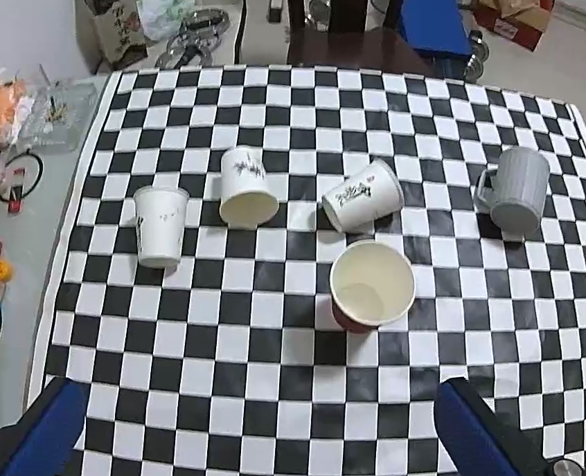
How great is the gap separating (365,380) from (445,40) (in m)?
1.526

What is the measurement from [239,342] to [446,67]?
152.9 cm

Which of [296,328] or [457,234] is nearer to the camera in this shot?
[296,328]

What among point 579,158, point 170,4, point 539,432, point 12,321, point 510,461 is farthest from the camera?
point 170,4

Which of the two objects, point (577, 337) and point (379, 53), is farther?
point (379, 53)

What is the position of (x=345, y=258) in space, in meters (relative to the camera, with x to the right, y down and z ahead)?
(0.053, 0.020, 0.427)

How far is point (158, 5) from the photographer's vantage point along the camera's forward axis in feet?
3.584

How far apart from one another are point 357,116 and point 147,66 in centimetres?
76.3

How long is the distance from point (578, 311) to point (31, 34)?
3.911 feet

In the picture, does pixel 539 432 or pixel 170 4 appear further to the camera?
pixel 170 4

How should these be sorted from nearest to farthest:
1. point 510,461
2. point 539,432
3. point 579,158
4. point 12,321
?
point 510,461
point 539,432
point 12,321
point 579,158

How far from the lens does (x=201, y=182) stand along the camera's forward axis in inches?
23.07

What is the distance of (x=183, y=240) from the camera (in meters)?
0.547

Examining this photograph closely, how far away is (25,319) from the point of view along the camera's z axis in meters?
0.494

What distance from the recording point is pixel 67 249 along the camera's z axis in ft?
1.764

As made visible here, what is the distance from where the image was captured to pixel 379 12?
1.701 metres

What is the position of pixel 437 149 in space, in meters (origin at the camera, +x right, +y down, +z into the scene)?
(0.224, -0.138, 0.621)

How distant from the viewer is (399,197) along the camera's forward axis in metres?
0.518

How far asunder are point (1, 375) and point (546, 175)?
2.664 feet

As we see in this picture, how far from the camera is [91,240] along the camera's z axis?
0.545 meters

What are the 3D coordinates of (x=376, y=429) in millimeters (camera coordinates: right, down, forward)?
(100, 220, 449)

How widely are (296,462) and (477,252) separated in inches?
14.21

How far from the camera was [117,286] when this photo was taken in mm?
517
